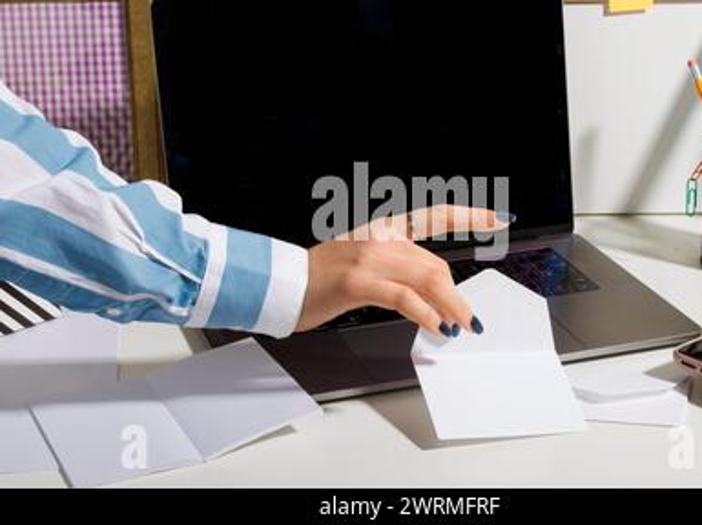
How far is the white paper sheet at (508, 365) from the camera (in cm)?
161.3
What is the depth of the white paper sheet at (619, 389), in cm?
162.4
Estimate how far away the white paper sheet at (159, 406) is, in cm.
158.8
